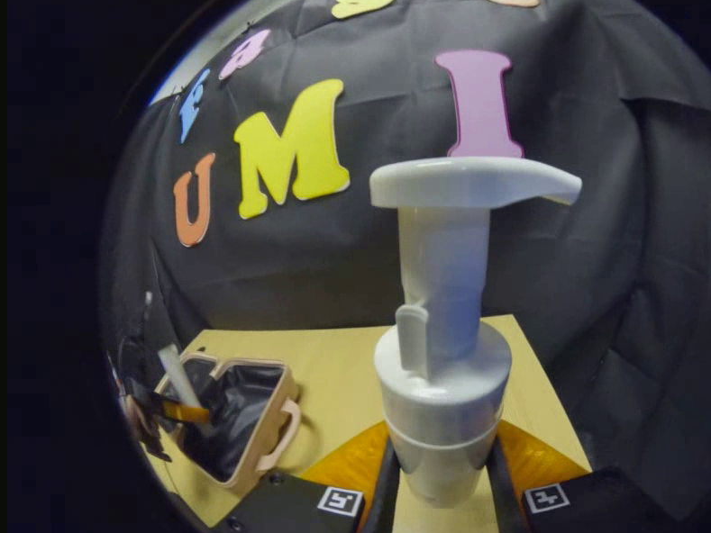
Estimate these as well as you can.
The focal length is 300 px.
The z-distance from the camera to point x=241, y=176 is 0.759 metres.
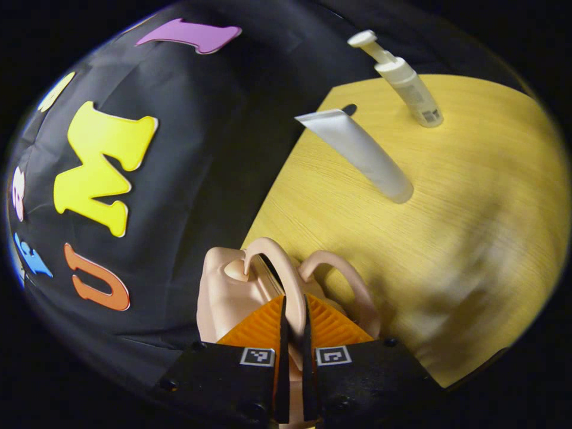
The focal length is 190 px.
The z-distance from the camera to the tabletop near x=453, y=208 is 0.147 metres.
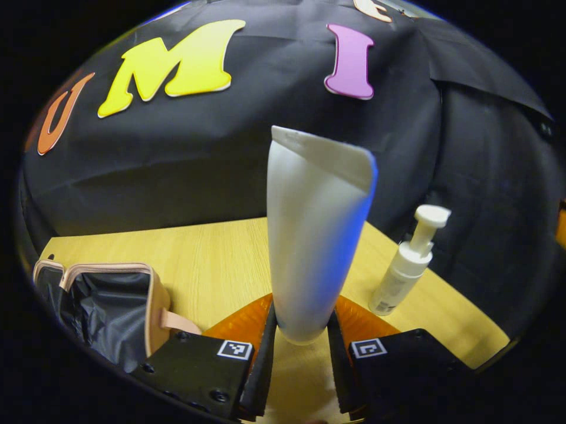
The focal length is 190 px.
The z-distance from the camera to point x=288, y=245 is 0.070 metres.
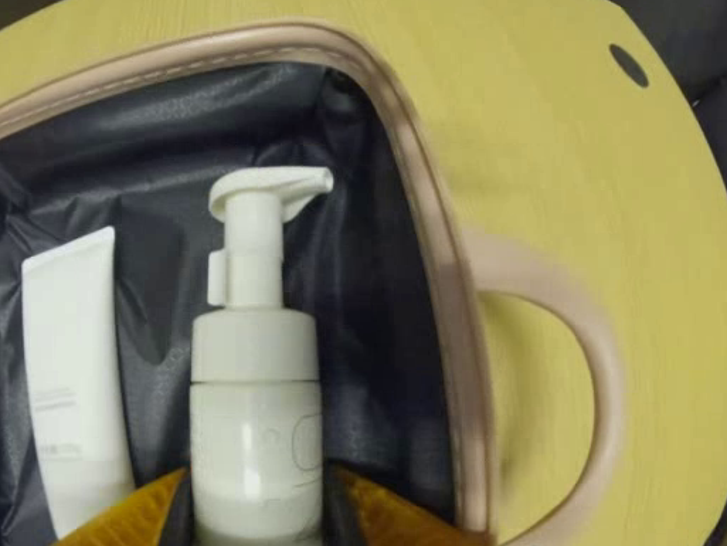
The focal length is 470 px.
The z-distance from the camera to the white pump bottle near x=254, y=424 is 0.108 metres.
